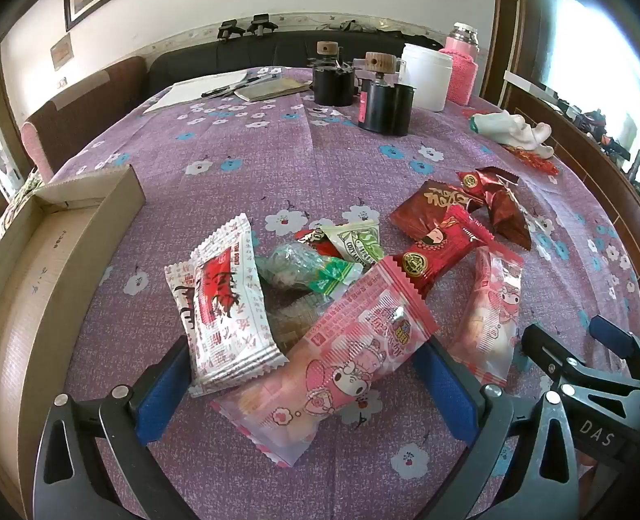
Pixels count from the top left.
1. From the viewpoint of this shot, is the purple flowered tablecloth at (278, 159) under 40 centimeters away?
yes
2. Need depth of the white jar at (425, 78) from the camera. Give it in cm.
I'd say 28.3 centimeters.
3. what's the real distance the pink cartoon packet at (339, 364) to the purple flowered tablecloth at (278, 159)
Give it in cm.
Looks like 17.6 centimeters.
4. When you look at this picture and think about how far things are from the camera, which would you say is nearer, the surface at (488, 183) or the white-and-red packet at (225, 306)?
The white-and-red packet at (225, 306) is nearer the lens.
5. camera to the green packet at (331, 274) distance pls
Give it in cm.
Approximately 11.1 centimeters.
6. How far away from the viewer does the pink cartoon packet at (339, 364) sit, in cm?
That's 8.4 centimeters.
